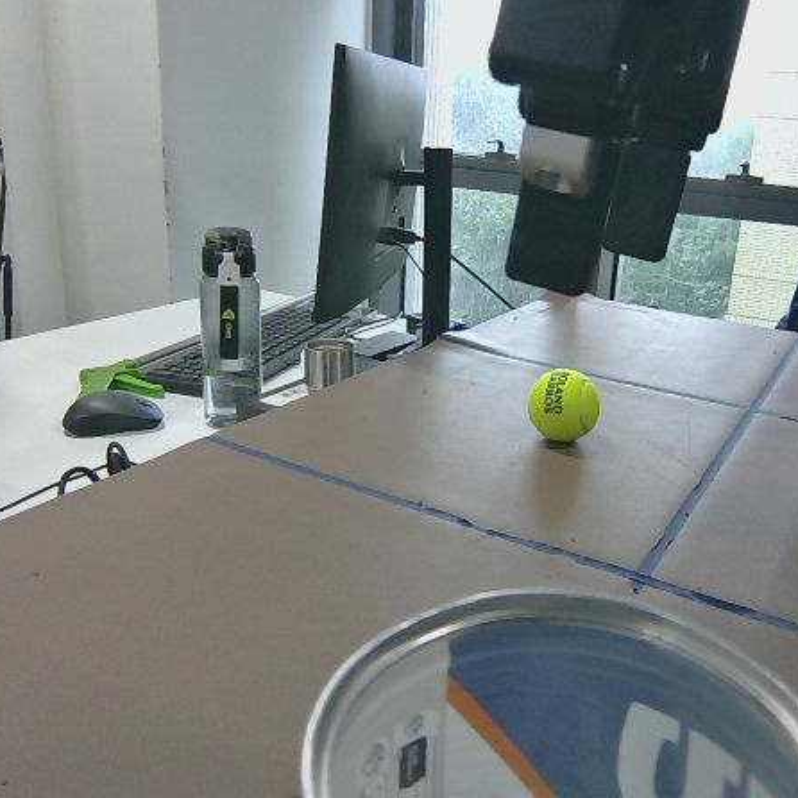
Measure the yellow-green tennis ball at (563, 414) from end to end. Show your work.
Actual span ≈ 6.8 cm
Endpoints: (563, 369), (563, 441)
Span in the image = 441 - 369 = 72 px
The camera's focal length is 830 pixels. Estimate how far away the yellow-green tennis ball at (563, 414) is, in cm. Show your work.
Distance = focal length * actual span / span in the image = 830 * 6.8 / 72 = 78.4 cm
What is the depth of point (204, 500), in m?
0.631
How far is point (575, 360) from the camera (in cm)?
107.0
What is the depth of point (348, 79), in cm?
100.1
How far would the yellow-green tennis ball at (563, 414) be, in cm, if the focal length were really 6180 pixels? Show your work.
Distance = focal length * actual span / span in the image = 6180 * 6.8 / 72 = 583.7 cm
